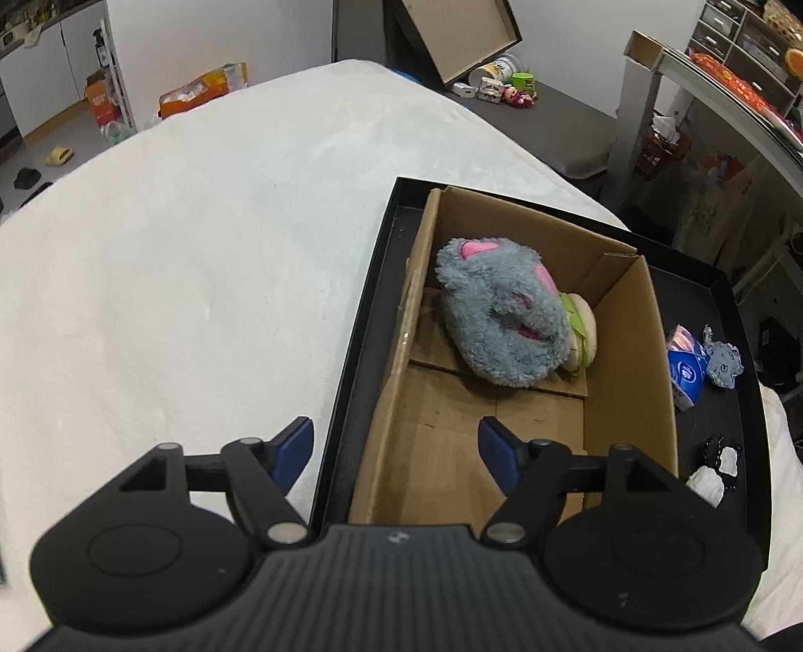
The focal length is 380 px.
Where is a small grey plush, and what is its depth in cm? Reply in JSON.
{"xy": [506, 320], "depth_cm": 21.3}
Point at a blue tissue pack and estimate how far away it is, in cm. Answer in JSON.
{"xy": [687, 354], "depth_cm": 26.7}
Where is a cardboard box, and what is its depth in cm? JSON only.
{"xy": [422, 469], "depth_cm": 21.6}
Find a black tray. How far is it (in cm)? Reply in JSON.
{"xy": [692, 291], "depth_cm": 34.0}
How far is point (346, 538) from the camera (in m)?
0.058
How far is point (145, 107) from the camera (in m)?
0.957
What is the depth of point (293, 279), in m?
0.294
